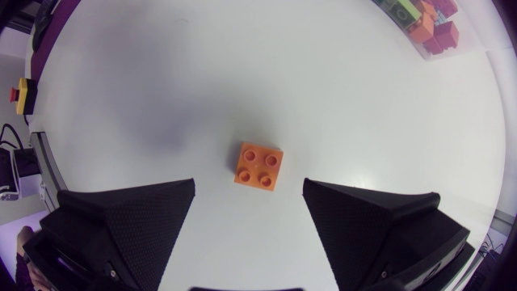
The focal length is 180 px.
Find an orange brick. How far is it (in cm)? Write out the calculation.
Location: (258, 165)
Edge pixels: (236, 161), (279, 171)
Size in pixels = √((279 - 236)² + (171 - 161)²) = 44 px
Physical size ≈ 3.3 cm
Depth = focal length × physical size / size in pixels = 180 × 3.3 / 44 = 13.5 cm
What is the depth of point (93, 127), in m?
0.17
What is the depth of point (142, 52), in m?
0.16
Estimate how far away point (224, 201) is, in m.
0.16
